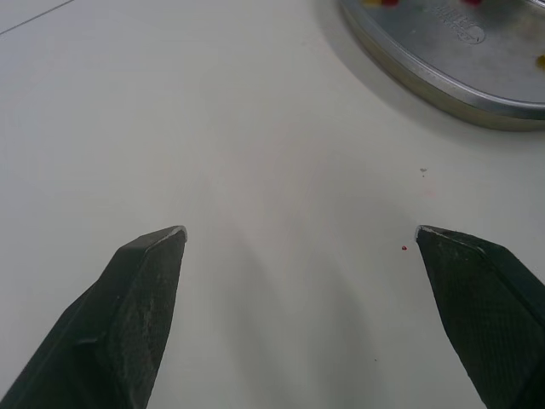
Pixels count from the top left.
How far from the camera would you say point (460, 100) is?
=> 0.153 metres
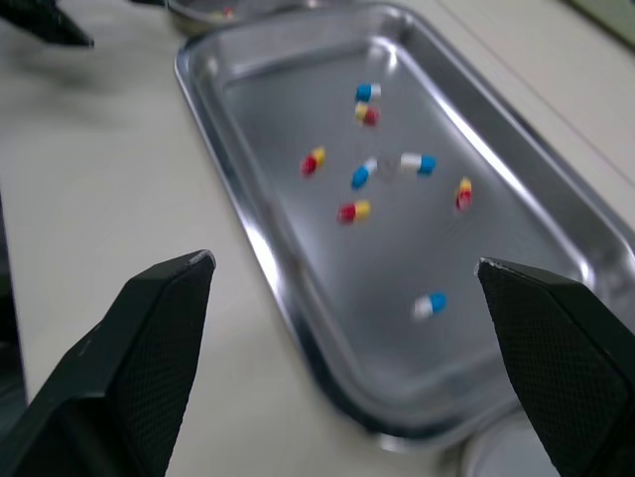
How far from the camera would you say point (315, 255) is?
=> 0.223 metres
